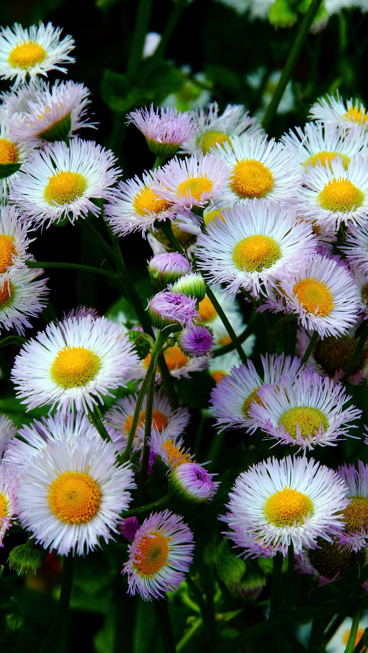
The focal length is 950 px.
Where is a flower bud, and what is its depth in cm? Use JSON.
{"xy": [192, 483], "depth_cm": 16.6}
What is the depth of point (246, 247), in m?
0.19
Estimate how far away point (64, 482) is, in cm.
16.1
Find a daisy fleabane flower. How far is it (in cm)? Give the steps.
Position in the image: (73, 364)
Endpoints: (16, 385), (131, 343)
Apparent size = √((131 - 16)² + (385 - 343)²) = 122 px
Actual size ≈ 2.3 cm
Distance = focal length · actual size / apparent size = 950 · 2.3 / 122 = 17.9 cm
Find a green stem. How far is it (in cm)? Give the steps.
Position in the image: (71, 267)
Endpoints: (24, 261), (119, 274)
Apparent size = √((119 - 24)² + (274 - 261)²) = 96 px
Actual size ≈ 1.9 cm
Distance = focal length · actual size / apparent size = 950 · 1.9 / 96 = 18.8 cm
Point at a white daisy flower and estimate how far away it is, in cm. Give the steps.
Position in the image: (284, 505)
Endpoints: (228, 523), (346, 487)
Apparent size = √((346 - 228)² + (523 - 487)²) = 123 px
Actual size ≈ 2.2 cm
Distance = focal length · actual size / apparent size = 950 · 2.2 / 123 = 17.0 cm
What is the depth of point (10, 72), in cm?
22.9
